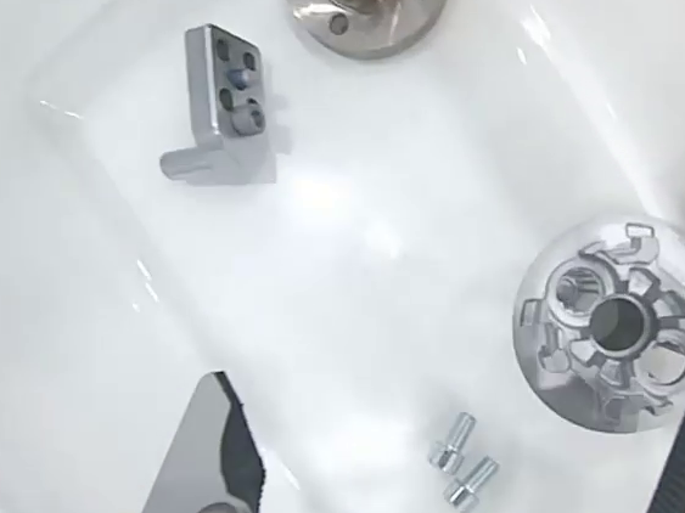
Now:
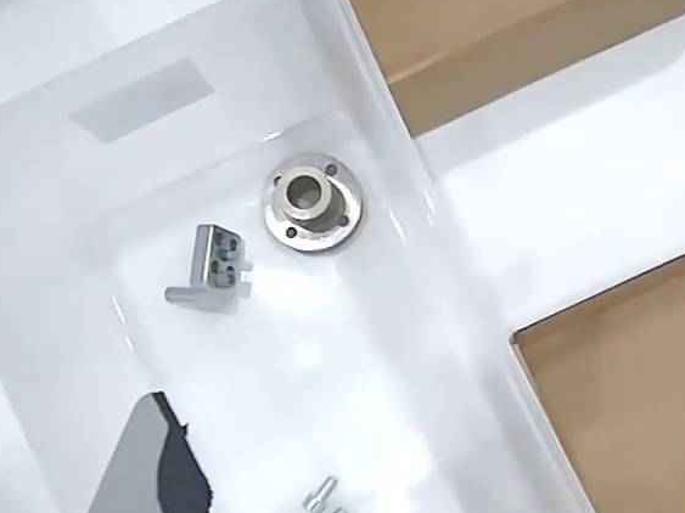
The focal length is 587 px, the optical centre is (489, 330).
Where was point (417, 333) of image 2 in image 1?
[567, 174]
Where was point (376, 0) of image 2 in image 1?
out of view
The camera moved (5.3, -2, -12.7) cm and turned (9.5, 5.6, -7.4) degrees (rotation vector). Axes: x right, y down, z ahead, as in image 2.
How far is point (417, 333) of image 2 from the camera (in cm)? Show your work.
Match in image 1: (567, 174)
Lens distortion: small
Without the rotation = (567, 174) rotated by (-9.5, -5.6, 7.4) degrees = (520, 283)
Disparity in x = 520 - 417 = 103 px
Pixels from centre = 520 - 489 = 31 px
Depth = (focal length * move right - pixels from centre * move ahead) / disparity = (587 * 5.3 - 31 * (-12.7)) / 103 = (3111.1 - (-393.7)) / 103 = 3504.8 / 103 = 34.0 cm
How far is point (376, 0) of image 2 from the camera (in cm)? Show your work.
Match in image 1: out of view, so can't triangulate
Depth by eye ≈ 34.5 cm
